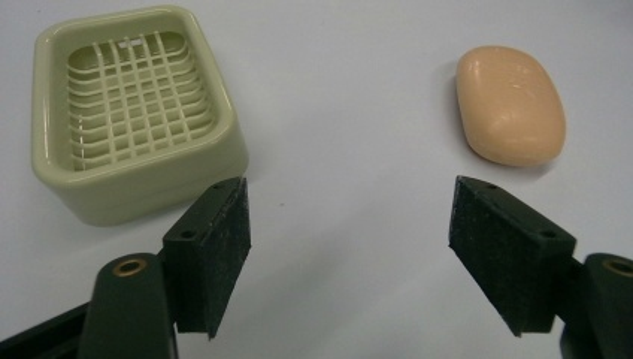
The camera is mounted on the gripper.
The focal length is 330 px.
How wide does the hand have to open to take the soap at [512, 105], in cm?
Close to 5.5 cm.
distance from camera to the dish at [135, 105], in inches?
The camera is 6.7 in from the dish at [135, 105].
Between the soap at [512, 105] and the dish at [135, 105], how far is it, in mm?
It's about 204 mm.
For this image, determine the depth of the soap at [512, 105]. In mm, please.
The soap at [512, 105] sits about 176 mm away.
